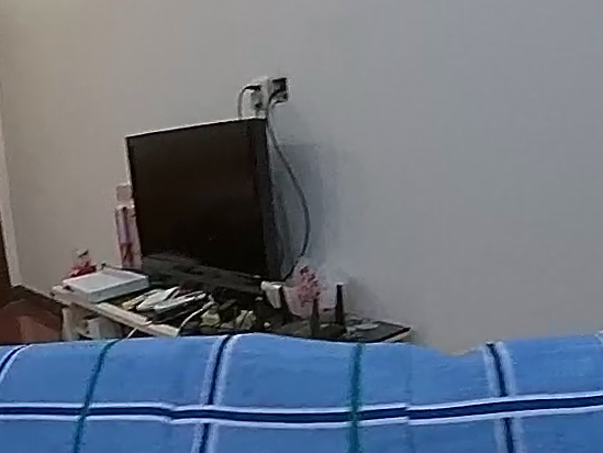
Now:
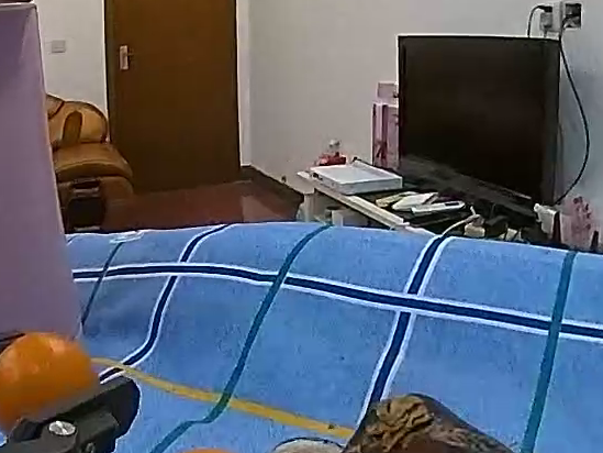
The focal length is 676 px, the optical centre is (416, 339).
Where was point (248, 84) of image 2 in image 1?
[9, 202]
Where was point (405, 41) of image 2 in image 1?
[132, 141]
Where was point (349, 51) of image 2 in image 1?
[93, 157]
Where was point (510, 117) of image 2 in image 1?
[231, 201]
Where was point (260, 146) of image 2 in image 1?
[26, 264]
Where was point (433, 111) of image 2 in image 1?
[165, 206]
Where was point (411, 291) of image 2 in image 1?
out of view
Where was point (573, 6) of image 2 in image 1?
[279, 80]
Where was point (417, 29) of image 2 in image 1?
[142, 128]
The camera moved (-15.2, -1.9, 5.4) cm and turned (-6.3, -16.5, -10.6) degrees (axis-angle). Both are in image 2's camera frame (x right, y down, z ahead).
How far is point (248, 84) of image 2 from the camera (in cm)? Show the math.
Same point in image 1: (9, 202)
Lens distortion: too large to triangulate
Depth by eye ≈ 417.4 cm
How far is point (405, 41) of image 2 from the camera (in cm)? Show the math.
Same point in image 1: (132, 141)
Lens distortion: too large to triangulate
Depth by eye ≈ 212.1 cm
